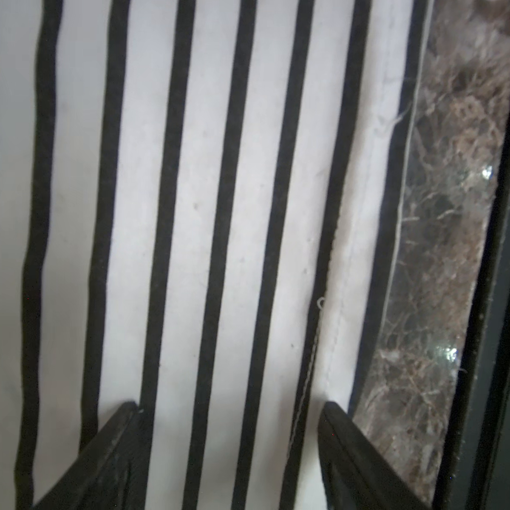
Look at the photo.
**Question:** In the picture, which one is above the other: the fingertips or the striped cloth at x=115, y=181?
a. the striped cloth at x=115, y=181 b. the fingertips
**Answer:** a. the striped cloth at x=115, y=181

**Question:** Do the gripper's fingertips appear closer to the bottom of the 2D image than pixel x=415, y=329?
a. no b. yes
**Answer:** b. yes

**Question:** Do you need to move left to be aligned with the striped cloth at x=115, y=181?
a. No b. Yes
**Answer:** b. Yes

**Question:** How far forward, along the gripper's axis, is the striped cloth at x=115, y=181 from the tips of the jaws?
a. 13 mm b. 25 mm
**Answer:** b. 25 mm

